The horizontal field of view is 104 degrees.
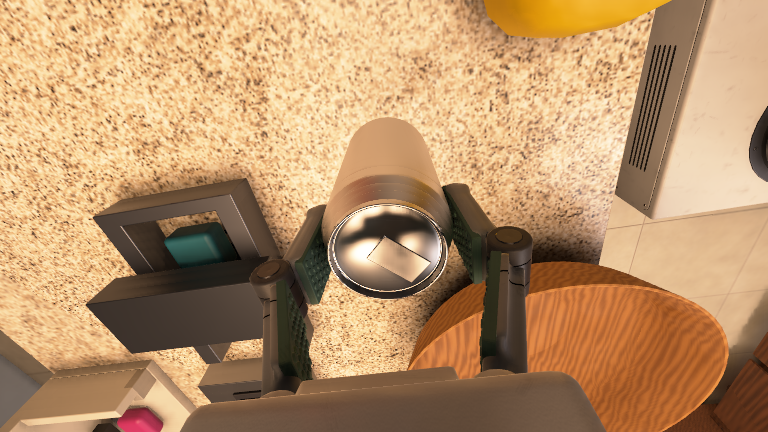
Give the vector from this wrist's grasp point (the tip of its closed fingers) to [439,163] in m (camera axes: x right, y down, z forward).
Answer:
(0.070, -0.072, 0.237)

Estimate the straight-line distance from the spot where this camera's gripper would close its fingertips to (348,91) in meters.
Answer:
0.25

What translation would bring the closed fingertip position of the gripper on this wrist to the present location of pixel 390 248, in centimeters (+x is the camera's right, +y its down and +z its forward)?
(0.0, 1.0, -3.4)

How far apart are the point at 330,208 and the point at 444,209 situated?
0.05m

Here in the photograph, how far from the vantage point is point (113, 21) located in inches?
12.57

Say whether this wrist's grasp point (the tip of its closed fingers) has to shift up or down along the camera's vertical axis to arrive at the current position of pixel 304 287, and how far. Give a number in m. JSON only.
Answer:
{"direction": "down", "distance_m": 0.027}

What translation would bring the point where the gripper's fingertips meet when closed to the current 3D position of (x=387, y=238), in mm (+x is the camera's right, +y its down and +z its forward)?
(-1, 5, -37)

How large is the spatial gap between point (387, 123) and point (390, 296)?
11.2 cm

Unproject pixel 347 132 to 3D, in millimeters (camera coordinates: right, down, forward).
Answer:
(-45, -104, 376)

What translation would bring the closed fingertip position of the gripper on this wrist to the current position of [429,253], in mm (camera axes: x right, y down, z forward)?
(16, 12, -32)

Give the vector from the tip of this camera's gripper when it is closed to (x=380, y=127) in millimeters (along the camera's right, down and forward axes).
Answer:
(-5, -58, 29)

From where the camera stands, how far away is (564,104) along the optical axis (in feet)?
1.17

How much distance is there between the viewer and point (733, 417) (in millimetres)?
2041

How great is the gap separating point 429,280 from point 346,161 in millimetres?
76

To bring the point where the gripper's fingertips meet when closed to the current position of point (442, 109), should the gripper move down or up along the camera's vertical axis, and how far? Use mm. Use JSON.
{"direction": "up", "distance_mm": 131}

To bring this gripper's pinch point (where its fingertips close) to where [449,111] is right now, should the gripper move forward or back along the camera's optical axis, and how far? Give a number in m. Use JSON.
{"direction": "forward", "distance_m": 0.204}

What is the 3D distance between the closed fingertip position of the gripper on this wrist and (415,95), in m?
0.24

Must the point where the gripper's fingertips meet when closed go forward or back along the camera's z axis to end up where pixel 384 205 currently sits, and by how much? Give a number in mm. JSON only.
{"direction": "back", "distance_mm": 47}

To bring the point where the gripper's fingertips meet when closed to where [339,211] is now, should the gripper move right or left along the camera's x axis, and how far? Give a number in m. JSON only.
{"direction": "left", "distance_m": 0.021}

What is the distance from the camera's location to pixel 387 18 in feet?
1.03
